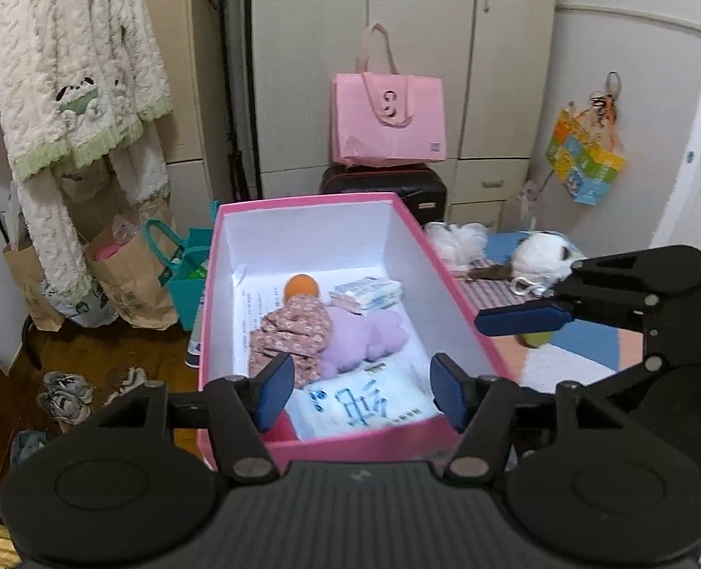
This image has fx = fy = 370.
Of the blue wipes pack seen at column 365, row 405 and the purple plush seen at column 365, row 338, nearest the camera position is the blue wipes pack.
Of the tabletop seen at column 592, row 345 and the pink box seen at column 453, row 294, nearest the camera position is the pink box.
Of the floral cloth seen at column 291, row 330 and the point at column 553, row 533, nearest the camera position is the point at column 553, row 533.
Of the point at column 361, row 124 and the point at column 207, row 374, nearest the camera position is the point at column 207, row 374.
